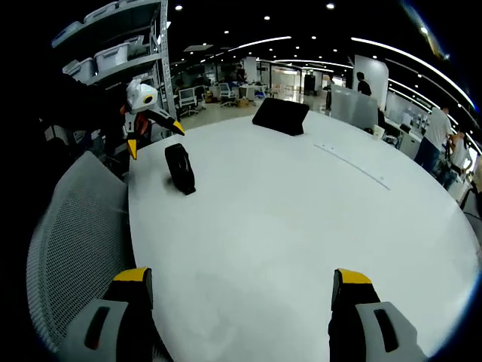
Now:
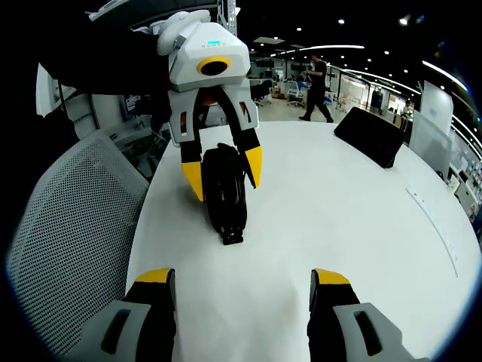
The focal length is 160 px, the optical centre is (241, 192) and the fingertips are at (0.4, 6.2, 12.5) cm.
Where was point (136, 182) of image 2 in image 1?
[117, 184]
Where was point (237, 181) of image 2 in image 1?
[185, 157]
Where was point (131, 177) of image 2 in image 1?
[113, 181]
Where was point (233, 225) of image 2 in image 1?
[188, 184]
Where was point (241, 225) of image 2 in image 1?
[192, 182]
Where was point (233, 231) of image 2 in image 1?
[189, 188]
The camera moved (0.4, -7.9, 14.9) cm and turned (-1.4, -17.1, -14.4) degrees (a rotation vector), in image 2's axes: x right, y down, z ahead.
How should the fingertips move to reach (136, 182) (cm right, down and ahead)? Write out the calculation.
In image 1: (117, 184)
Lens distortion: too large to triangulate
Depth ≈ 26.6 cm
Right of the camera ≈ -20.7 cm
Down from the camera ≈ -1.8 cm
Offset = (right, down, depth) - fingertips = (-20.7, -1.8, 26.6) - (0.4, 6.2, 12.5) = (-21.1, -8.0, 14.1) cm
Between the fingers? no
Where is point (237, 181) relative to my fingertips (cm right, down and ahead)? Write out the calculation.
In image 1: (185, 157)
Lens distortion: too large to triangulate
Depth ≈ 16.9 cm
Right of the camera = (x - centre x) × depth / focal length = (237 - 241) × 16.9 / 160 = -0.4 cm
Down from the camera = (y - centre y) × depth / focal length = (181 - 192) × 16.9 / 160 = -1.2 cm
Offset = (right, down, depth) - fingertips = (-0.4, -1.2, 16.9) - (0.4, 6.2, 12.5) = (-0.8, -7.4, 4.4) cm
Between the fingers? no
